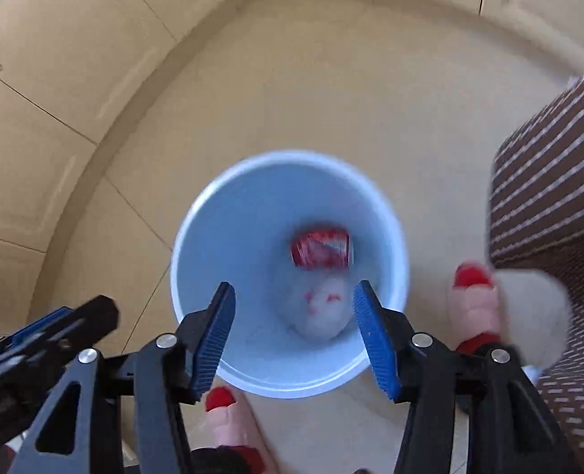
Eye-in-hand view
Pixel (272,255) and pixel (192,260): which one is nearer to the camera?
pixel (192,260)
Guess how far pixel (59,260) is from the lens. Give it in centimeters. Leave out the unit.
75.5
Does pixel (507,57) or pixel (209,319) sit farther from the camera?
pixel (507,57)
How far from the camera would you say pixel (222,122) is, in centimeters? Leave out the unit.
66.2
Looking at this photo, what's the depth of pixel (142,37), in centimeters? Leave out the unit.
59.6
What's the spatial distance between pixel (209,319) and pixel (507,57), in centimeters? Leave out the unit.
88.5
